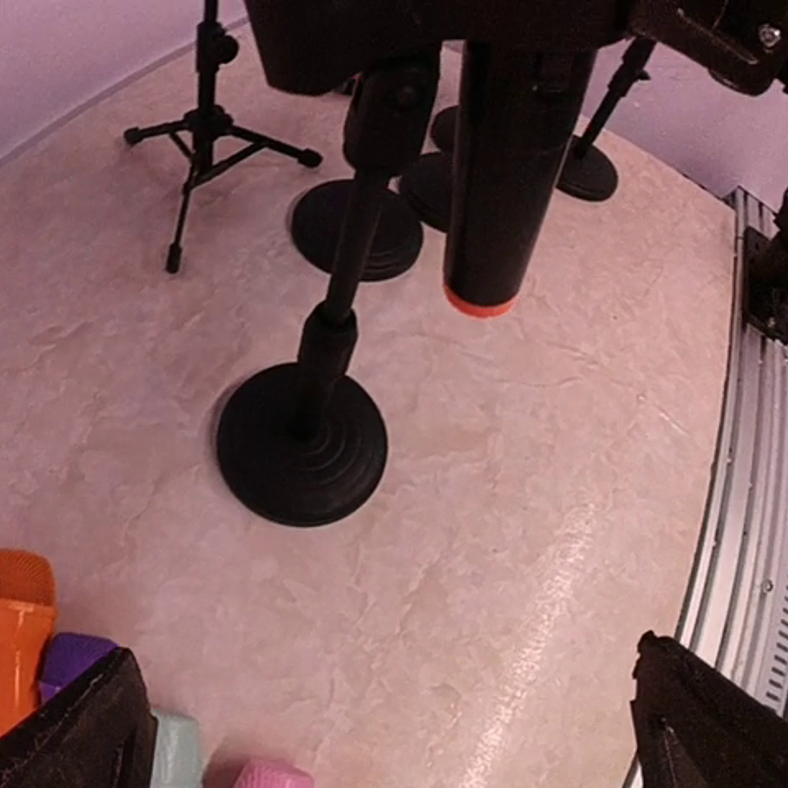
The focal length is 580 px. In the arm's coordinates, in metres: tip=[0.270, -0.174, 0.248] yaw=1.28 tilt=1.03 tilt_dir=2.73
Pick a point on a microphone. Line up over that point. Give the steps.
Microphone: at (519, 94)
Spot straight below the gripper: (308, 707)
Gap right in the image ~ 0.030 m
Gap up in the image ~ 0.132 m
Image right, in the arm's axes = (cos(yaw), sin(yaw)) = (cos(1.28), sin(1.28)) = (0.287, 0.958)
Image up, in the arm's axes = (-sin(yaw), cos(yaw)) = (-0.958, 0.287)
Move = gap right * image right + gap up * image up = 0.030 * (0.287, 0.958) + 0.132 * (-0.958, 0.287) = (-0.118, 0.067) m
Target = tip + move = (0.270, -0.174) + (-0.118, 0.067) = (0.152, -0.107) m
Length of the move = sqrt((-0.118)**2 + 0.067**2) = 0.136 m
Lined up before moving (within 0.02 m)? 0.136 >= 0.02, so no
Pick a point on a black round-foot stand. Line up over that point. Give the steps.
Black round-foot stand: at (307, 483)
Spot straight below the gripper: (308, 707)
Gap right in the image ~ -0.004 m
Gap up in the image ~ 0.133 m
Image right, in the arm's axes = (cos(yaw), sin(yaw)) = (cos(1.28), sin(1.28)) = (0.287, 0.958)
Image up, in the arm's axes = (-sin(yaw), cos(yaw)) = (-0.958, 0.287)
Move = gap right * image right + gap up * image up = -0.004 * (0.287, 0.958) + 0.133 * (-0.958, 0.287) = (-0.129, 0.034) m
Target = tip + move = (0.270, -0.174) + (-0.129, 0.034) = (0.141, -0.140) m
Length of the move = sqrt((-0.129)**2 + 0.034**2) = 0.133 m
Lined up before moving (within 0.02 m)? 0.133 >= 0.02, so no
